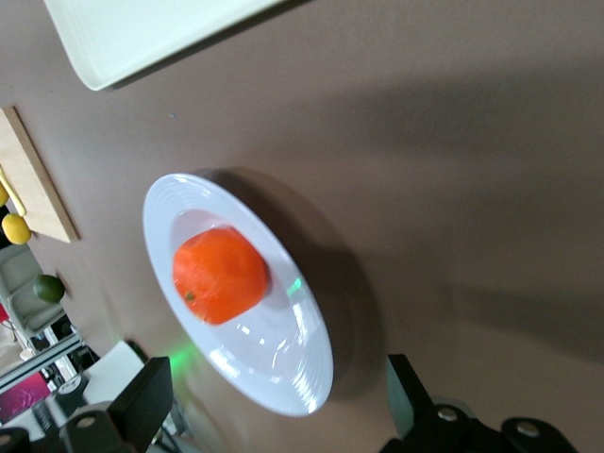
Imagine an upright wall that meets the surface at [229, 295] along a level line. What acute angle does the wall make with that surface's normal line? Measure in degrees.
64°.

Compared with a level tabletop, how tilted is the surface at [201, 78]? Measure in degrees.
0°.

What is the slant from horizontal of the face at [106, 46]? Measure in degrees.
3°.

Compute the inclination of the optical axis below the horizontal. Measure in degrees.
41°.

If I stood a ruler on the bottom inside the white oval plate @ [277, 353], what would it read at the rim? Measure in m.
0.022 metres.

